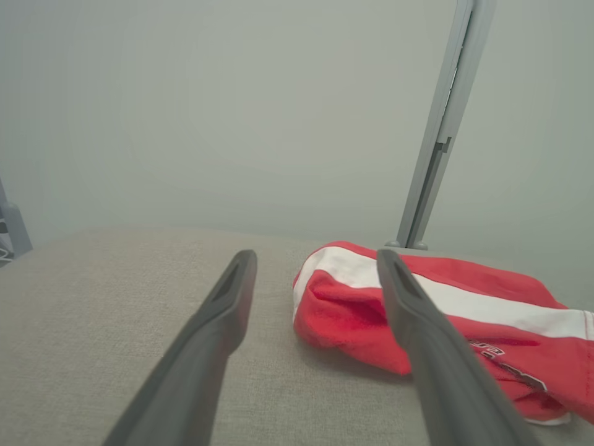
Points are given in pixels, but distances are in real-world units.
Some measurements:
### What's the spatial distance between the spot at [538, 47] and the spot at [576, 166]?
Approx. 0.285 m

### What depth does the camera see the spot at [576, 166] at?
Approx. 0.637 m

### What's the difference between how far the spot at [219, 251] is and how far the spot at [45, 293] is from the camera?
Approx. 0.088 m

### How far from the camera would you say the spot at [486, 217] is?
Approx. 0.711 m

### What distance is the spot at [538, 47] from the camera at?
Approx. 0.559 m

